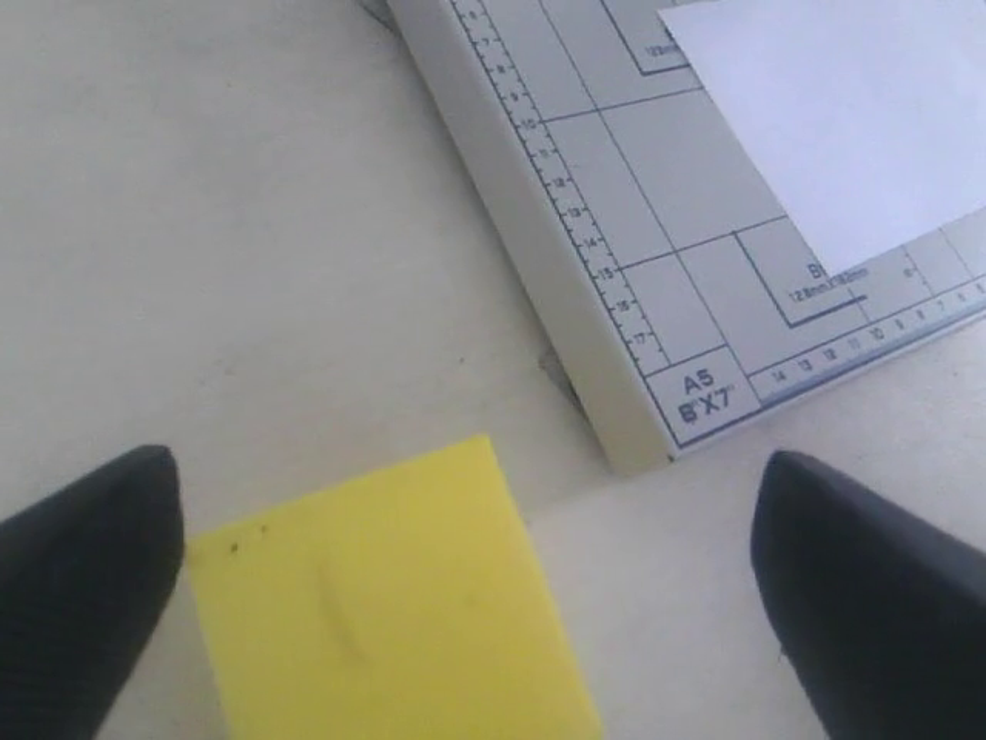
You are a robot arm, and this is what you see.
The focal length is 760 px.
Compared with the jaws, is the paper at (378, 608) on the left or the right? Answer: The answer is left.
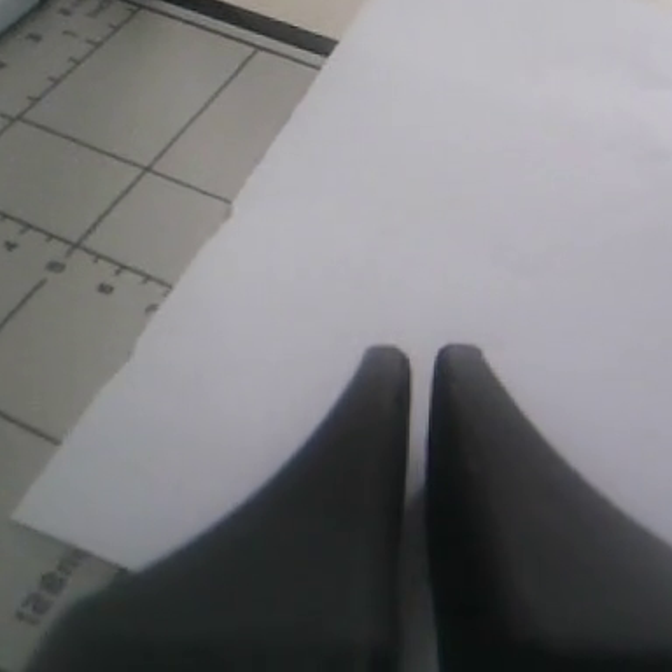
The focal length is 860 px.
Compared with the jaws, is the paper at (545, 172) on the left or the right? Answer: The answer is right.
